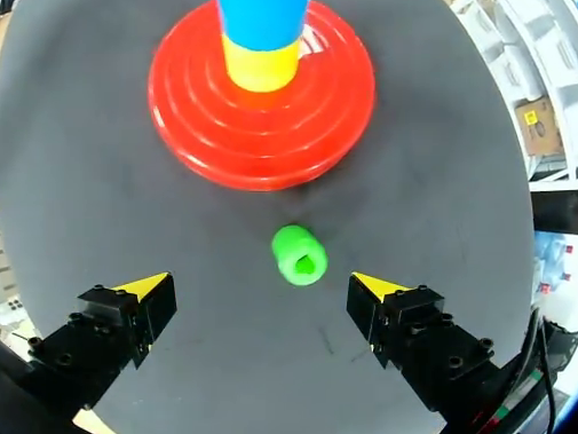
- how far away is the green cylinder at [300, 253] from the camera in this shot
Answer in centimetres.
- about 11.6 cm
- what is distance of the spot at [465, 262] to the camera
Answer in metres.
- about 0.189 m
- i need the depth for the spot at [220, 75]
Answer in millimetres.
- about 133 mm
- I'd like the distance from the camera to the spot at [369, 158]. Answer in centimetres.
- about 17.1 cm
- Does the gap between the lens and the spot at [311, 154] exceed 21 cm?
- nope
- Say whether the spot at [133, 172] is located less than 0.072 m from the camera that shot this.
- nope
